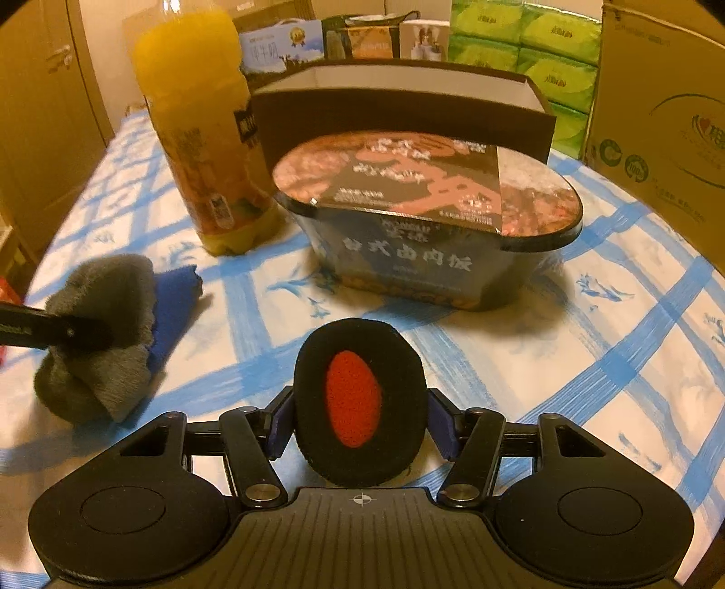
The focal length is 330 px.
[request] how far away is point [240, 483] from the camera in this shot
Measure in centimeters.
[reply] Approx. 6.0 cm
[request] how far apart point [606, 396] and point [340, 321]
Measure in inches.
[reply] Approx. 7.2 in
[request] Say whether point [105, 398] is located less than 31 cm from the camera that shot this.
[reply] Yep
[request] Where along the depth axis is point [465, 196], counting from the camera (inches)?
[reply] Approx. 7.1 in
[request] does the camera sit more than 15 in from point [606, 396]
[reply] Nope
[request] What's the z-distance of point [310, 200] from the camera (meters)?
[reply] Approx. 0.186 m
